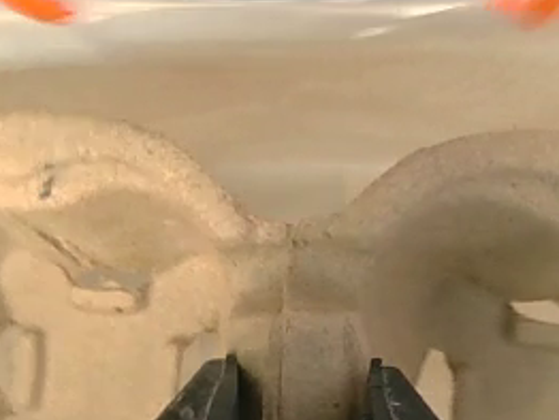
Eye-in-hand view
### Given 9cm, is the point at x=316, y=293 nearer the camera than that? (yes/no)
No.

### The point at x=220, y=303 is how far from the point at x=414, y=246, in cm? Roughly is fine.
4cm.

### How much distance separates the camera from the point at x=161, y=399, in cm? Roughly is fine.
18cm.

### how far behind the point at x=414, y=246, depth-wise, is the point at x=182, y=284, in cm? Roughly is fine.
3cm.

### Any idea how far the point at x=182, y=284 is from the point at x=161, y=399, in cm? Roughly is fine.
3cm.

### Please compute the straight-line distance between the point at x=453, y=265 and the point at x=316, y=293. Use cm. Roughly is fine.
4cm.

